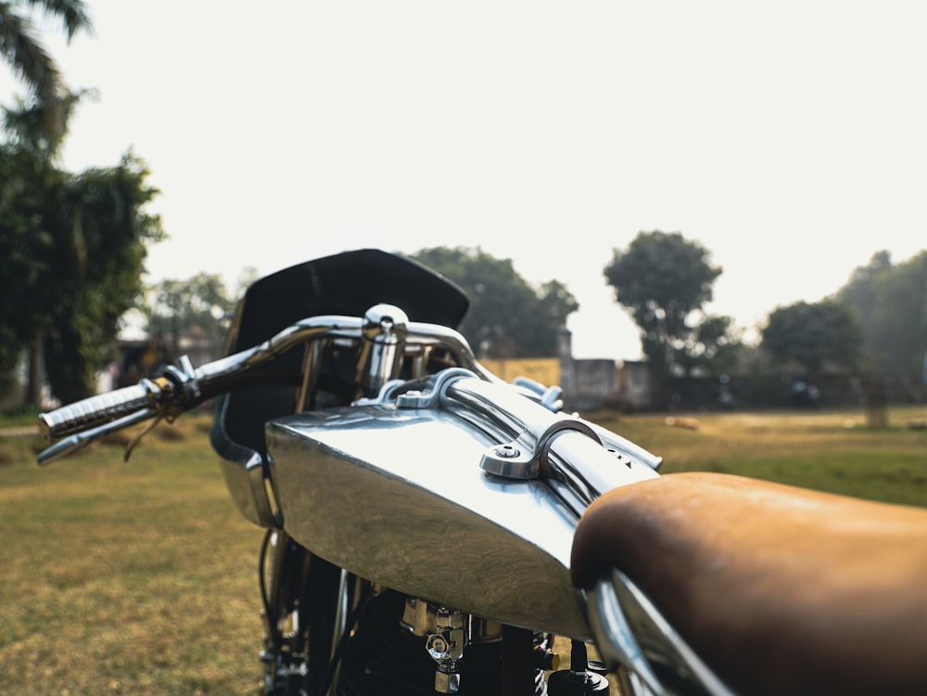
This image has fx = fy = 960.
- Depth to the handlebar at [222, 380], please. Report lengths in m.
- 1.022 m.
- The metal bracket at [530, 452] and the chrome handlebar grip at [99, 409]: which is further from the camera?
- The chrome handlebar grip.
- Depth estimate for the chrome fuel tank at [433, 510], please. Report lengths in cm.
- 66.7 cm.
